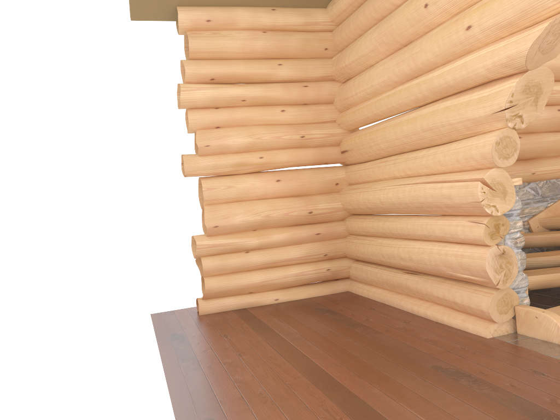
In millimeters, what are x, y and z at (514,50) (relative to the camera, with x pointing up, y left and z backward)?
(1335, -1962, -4060)

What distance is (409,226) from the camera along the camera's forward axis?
5838 millimetres

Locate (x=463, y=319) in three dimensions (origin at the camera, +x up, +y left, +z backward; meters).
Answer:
(-1.14, -1.91, -5.05)

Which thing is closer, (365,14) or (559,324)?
(559,324)

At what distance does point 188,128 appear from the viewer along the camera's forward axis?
271 inches

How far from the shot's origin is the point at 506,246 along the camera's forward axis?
4.65m

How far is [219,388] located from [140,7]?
206 inches

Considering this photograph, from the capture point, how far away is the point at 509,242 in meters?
4.82

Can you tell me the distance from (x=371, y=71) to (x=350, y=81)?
63 centimetres

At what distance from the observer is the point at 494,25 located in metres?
4.25

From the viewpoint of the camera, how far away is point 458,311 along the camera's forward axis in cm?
522

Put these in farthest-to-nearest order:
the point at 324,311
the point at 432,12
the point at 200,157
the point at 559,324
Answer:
the point at 200,157 > the point at 324,311 > the point at 432,12 > the point at 559,324

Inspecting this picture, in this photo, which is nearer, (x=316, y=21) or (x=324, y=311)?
(x=324, y=311)

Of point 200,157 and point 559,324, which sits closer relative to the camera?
point 559,324

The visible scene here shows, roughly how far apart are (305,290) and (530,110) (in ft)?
13.5

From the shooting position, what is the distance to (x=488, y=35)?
4385 mm

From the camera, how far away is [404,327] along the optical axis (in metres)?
5.32

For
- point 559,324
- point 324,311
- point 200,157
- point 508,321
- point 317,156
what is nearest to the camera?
point 559,324

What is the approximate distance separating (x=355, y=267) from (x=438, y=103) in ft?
9.93

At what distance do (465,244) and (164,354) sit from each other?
339 cm

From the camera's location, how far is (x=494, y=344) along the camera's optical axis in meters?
4.47

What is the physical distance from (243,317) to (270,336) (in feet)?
3.60

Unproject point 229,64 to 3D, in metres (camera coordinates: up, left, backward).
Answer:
(2.08, 0.72, -6.94)
